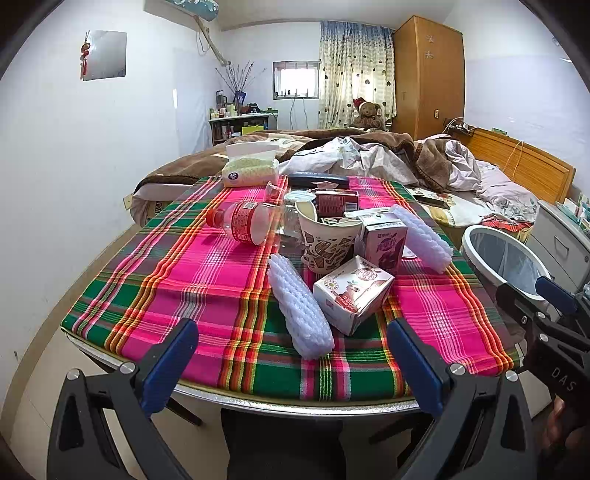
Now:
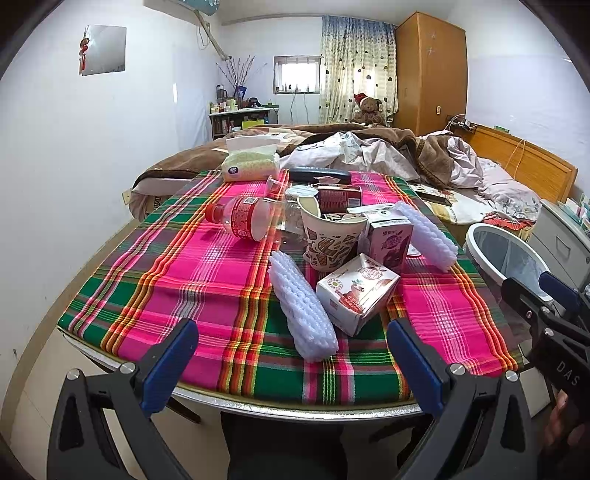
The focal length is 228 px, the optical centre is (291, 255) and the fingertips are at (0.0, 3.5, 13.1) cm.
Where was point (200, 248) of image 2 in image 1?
[201, 252]
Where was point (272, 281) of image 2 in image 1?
[271, 283]
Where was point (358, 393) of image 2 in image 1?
[354, 389]
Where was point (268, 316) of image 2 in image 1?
[267, 317]
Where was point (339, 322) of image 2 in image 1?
[335, 321]
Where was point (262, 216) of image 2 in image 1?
[262, 221]
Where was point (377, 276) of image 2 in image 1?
[372, 277]
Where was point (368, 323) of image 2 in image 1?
[364, 323]
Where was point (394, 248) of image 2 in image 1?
[388, 250]
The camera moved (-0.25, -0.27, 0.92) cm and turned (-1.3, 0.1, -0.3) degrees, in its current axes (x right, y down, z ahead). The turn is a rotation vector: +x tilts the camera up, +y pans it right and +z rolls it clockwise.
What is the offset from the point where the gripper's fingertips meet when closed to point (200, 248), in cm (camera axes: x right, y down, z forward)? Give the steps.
Match in image 1: (201, 252)
Lens distortion: small
Without the rotation = (201, 252) rotated by (1.3, -0.1, 0.3) degrees = (201, 246)
Disparity in y = 246 − 248 = -2 px, too small to triangulate
Depth ≈ 30.4 cm
Right of the camera ≈ -12.9 cm
Down from the camera ≈ -0.9 cm
From the fingertips = (right, down, depth) − fingertips = (-12.9, -0.9, 30.4) − (0.0, 3.5, 13.1) = (-12.9, -4.4, 17.3) cm
Would closing now pinch that exact spot? no
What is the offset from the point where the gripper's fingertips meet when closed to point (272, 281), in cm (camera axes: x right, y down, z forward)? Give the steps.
Match in image 1: (271, 283)
Lens distortion: small
Without the rotation = (271, 283) rotated by (1.3, -0.1, 0.3) degrees = (271, 278)
Disparity in y = 278 − 281 = -3 px, too small to triangulate
Depth ≈ 21.1 cm
Right of the camera = (x − centre x) × depth ÷ focal length = (272 − 291) × 21.1 ÷ 228 = -1.8 cm
Down from the camera = (y − centre y) × depth ÷ focal length = (281 − 255) × 21.1 ÷ 228 = 2.4 cm
From the fingertips = (right, down, depth) − fingertips = (-1.8, 2.4, 21.1) − (0.0, 3.5, 13.1) = (-1.8, -1.1, 8.0) cm
Would closing now pinch that exact spot? no
